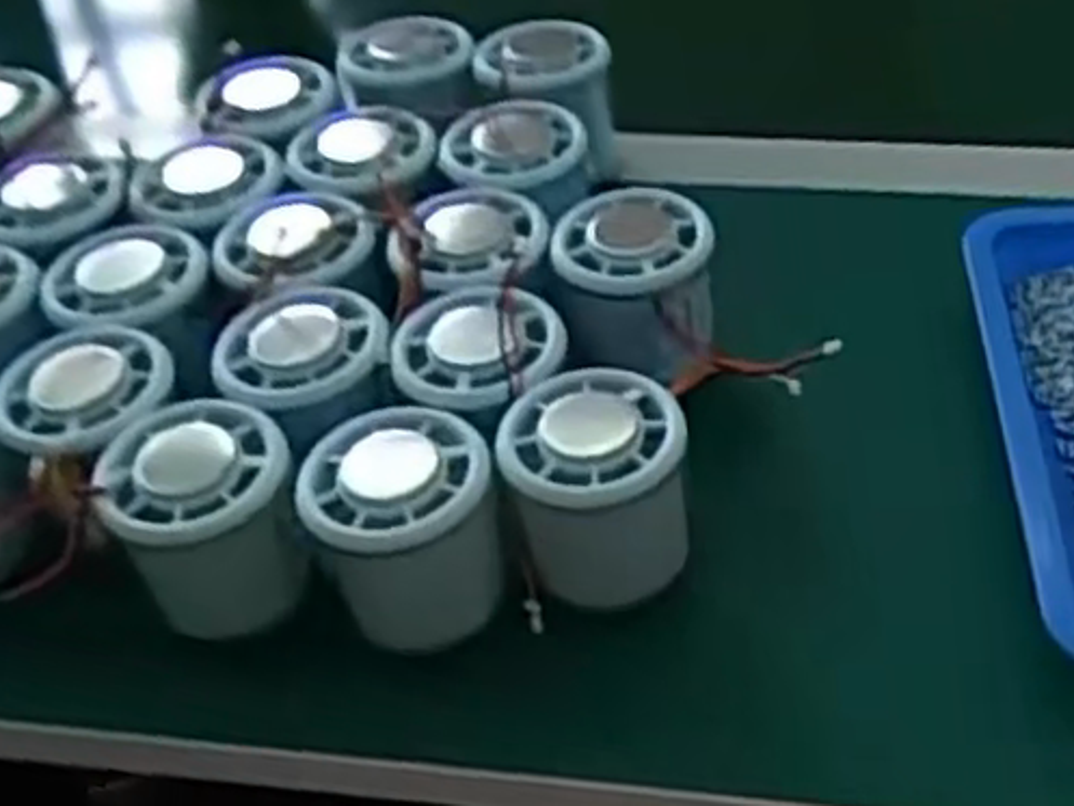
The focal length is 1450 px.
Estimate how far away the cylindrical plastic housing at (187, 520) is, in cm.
46.2
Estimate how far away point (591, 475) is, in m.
0.437
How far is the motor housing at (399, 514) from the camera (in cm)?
45.8
